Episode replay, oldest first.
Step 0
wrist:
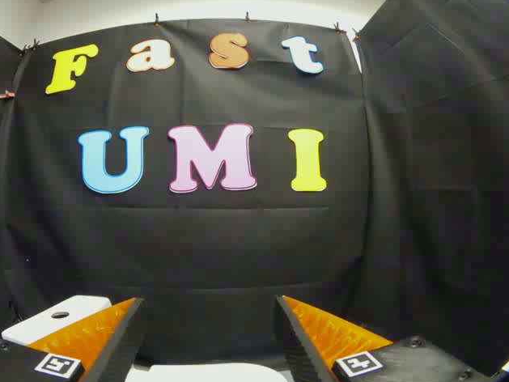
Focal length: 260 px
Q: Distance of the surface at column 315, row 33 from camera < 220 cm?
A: yes
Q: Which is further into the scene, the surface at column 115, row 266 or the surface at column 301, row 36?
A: the surface at column 301, row 36
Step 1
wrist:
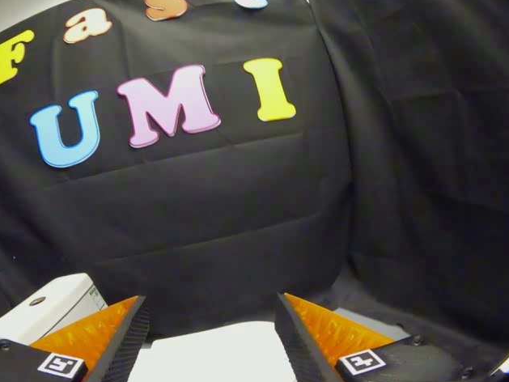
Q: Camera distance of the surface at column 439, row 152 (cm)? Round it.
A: about 68 cm
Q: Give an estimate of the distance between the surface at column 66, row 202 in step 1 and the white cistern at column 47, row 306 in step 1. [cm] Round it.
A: about 57 cm
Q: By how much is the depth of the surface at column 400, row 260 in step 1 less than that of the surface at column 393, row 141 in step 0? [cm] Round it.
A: 18 cm
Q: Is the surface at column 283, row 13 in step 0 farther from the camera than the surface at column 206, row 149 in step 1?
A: yes
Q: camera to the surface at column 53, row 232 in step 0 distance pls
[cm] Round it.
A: about 83 cm
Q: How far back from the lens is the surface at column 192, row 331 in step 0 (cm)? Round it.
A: about 89 cm
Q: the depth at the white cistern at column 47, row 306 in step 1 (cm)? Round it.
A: about 34 cm
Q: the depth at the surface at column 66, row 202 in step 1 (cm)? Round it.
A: about 79 cm
